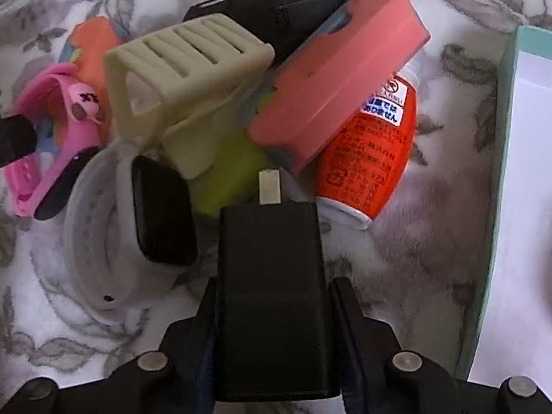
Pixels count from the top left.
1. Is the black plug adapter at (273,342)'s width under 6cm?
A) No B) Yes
B
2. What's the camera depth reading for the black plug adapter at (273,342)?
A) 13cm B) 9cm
B
